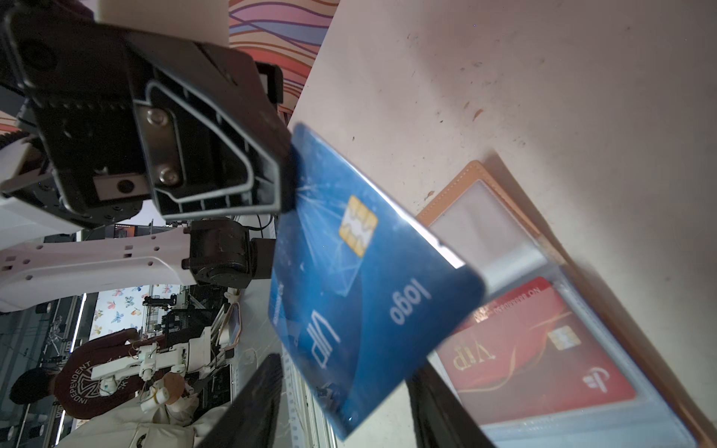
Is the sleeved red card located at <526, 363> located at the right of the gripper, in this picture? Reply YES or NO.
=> YES
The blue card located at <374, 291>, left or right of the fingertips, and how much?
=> right 0.7 cm
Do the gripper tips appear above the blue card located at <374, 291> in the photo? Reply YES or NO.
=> NO
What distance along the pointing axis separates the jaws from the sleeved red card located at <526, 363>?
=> approx. 2.7 cm
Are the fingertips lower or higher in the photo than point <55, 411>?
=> higher
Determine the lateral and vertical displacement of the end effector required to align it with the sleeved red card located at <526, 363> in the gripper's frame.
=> right 10.0 cm and down 3.7 cm
